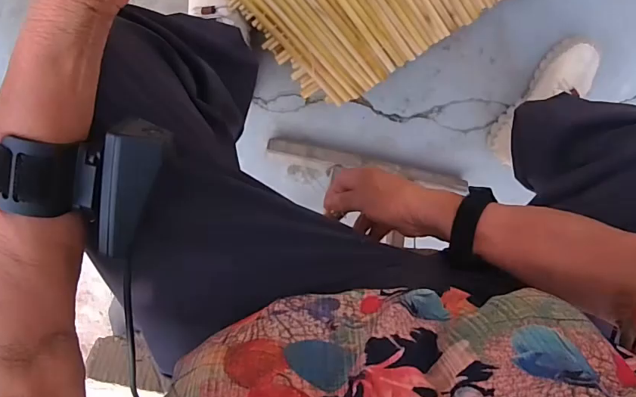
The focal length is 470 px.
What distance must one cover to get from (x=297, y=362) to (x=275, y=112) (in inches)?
21.02

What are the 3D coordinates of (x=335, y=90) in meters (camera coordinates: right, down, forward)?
(0.023, -0.150, 0.637)

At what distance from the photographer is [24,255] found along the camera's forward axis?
0.20 metres

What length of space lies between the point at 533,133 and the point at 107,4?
519 millimetres

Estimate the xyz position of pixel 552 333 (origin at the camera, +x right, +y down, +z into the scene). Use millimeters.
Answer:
(103, 62, 182)

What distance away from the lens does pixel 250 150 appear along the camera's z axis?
0.71 m

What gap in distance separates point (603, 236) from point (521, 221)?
69mm

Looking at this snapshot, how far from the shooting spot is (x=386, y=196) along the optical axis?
0.42 m

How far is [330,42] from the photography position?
58.1 cm

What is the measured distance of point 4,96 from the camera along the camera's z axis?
17.9cm

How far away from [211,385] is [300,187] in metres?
0.58

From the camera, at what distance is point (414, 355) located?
7.91 inches

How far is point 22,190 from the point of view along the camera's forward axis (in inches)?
7.35

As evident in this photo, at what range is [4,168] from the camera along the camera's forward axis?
181 millimetres

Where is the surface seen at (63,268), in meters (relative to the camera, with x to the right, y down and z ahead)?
(-0.141, 0.040, 0.228)

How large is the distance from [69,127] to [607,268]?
1.116 feet

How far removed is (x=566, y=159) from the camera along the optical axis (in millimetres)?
484
